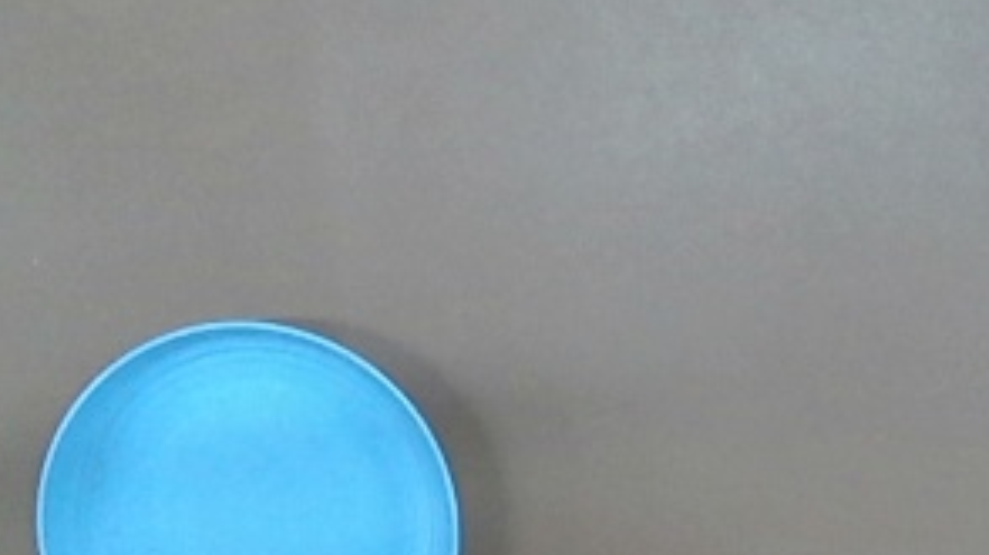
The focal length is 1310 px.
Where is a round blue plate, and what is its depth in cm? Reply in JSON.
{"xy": [243, 486], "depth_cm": 62.0}
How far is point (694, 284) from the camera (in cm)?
61.2
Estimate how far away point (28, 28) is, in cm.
59.0
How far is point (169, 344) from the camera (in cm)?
59.6
